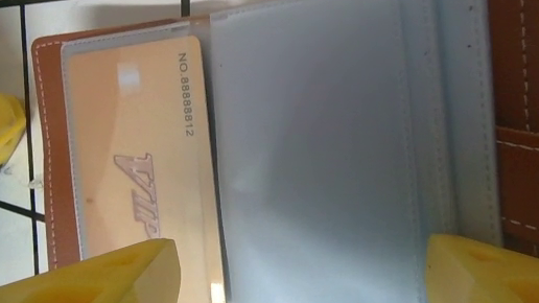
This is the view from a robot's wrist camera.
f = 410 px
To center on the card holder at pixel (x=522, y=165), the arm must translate right.
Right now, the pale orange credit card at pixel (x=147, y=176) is 0.061m from the gripper tips.
